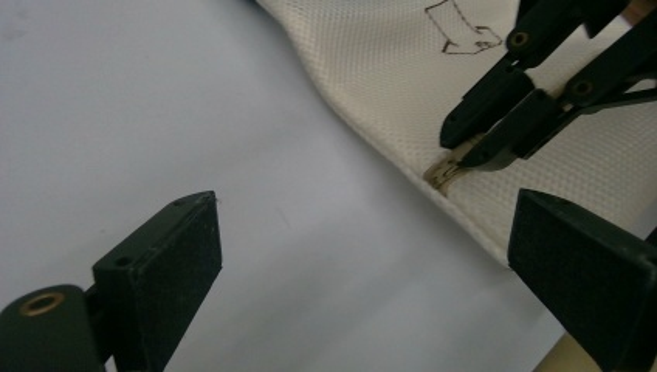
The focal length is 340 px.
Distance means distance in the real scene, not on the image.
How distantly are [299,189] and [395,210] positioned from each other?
0.051m

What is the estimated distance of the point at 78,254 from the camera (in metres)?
0.144

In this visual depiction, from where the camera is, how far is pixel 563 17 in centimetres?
12.2

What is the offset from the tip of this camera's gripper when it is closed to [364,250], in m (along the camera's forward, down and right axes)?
(0.047, 0.023, 0.008)

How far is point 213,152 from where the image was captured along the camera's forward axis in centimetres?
18.0

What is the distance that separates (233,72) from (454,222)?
0.162m

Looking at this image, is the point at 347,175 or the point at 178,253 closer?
the point at 178,253

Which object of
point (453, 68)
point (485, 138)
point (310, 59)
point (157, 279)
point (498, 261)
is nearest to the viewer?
point (157, 279)

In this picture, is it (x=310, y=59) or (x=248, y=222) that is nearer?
(x=248, y=222)

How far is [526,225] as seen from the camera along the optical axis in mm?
86

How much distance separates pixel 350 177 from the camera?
18.2cm

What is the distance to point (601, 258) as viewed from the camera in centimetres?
6.4

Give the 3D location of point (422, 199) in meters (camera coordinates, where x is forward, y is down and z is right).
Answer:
(0.180, 0.007, 0.050)

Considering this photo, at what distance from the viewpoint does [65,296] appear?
0.059 m

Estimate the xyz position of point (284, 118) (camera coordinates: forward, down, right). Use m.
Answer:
(0.199, -0.040, -0.026)

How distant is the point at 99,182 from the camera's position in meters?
0.163

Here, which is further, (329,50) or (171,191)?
(329,50)

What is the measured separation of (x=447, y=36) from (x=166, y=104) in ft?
0.678

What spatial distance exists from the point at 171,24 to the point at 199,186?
0.140 metres

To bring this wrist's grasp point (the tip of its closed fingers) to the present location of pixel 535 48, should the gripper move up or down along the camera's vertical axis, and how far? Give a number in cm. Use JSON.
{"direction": "up", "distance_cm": 6.0}

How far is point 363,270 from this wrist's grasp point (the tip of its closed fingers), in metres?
0.052

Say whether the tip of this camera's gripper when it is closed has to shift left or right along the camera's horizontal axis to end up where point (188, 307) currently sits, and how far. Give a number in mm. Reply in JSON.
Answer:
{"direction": "left", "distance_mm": 42}

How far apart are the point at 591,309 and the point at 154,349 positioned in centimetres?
8.7

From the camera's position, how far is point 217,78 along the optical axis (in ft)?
0.692

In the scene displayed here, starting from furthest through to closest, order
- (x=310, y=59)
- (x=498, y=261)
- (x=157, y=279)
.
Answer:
(x=310, y=59) > (x=498, y=261) > (x=157, y=279)

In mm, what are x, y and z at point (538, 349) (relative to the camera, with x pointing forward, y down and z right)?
(146, 71, 92)
